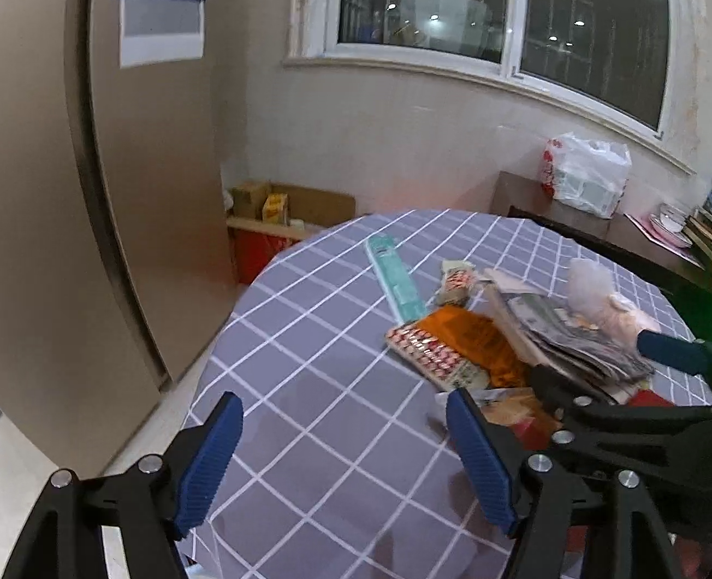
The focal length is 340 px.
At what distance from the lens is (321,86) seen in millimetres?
1079

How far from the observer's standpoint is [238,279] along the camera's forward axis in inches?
55.56

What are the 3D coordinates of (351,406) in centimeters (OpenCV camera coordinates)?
(-0.2, 6.8, 19.0)

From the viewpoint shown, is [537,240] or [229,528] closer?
[229,528]

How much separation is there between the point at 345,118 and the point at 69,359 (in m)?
1.15

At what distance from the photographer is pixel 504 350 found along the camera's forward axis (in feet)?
0.71

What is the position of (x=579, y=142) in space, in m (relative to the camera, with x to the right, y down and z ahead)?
(0.646, -0.433, 0.747)

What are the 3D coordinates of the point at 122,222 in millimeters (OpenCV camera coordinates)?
(-539, -164, 636)

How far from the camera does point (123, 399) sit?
2.406 ft

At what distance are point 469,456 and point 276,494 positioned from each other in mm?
104

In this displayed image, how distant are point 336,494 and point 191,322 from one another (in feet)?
3.29

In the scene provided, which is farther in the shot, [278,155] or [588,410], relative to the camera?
[278,155]

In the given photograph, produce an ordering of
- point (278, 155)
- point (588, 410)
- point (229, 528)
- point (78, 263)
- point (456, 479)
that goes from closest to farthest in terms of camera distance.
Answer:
point (588, 410), point (229, 528), point (456, 479), point (78, 263), point (278, 155)

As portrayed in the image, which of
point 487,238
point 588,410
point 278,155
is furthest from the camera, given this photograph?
point 278,155

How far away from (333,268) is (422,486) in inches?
8.09

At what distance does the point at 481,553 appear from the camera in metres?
0.12

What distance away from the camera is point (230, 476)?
0.479 ft

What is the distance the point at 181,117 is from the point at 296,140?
1.896ft

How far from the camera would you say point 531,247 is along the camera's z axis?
396 millimetres

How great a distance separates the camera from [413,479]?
154 mm

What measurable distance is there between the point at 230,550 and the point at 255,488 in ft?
0.12

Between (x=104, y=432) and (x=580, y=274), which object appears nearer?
(x=580, y=274)

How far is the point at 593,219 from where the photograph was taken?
790mm
